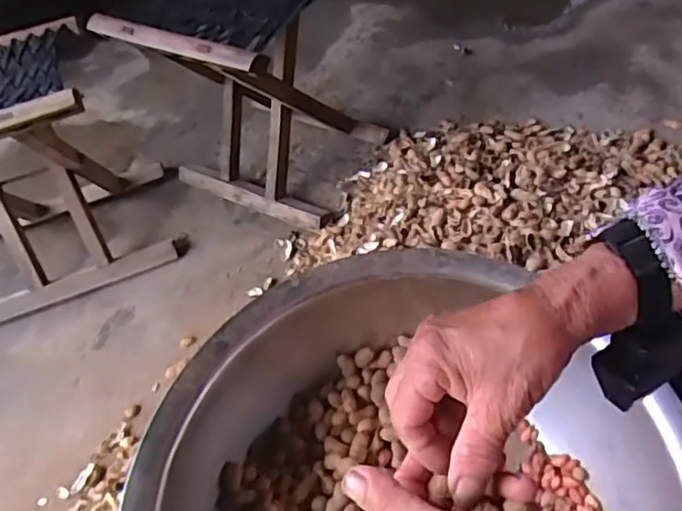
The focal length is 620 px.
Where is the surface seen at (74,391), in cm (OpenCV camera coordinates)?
(-36.0, 18.3, 91.1)

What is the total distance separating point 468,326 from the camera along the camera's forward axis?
324 millimetres

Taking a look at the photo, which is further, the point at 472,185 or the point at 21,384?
the point at 21,384

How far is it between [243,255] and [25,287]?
33.4 centimetres

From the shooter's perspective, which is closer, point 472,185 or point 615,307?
point 615,307

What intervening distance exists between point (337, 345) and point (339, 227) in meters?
0.322

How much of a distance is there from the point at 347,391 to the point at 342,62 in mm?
758

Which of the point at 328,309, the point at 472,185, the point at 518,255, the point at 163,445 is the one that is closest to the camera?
the point at 163,445

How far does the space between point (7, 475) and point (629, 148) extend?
0.957 meters

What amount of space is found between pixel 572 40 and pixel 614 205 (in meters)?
0.409

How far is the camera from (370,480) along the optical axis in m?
0.318

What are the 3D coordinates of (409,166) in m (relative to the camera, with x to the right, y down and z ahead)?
(0.105, -0.134, 0.920)

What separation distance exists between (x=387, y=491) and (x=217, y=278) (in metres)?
0.718

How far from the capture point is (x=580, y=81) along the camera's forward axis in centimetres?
100.3

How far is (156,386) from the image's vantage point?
88.7cm

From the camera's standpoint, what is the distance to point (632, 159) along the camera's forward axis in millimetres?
872

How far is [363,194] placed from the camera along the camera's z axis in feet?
3.203

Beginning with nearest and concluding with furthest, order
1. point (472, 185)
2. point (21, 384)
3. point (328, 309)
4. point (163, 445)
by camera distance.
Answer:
point (163, 445), point (328, 309), point (472, 185), point (21, 384)

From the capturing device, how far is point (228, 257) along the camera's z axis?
3.304 ft

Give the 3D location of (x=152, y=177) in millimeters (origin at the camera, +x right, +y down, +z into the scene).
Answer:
(-327, -141, 1132)

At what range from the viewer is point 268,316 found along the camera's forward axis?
604mm

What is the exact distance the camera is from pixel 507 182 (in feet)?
2.758

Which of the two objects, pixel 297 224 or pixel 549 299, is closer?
pixel 549 299
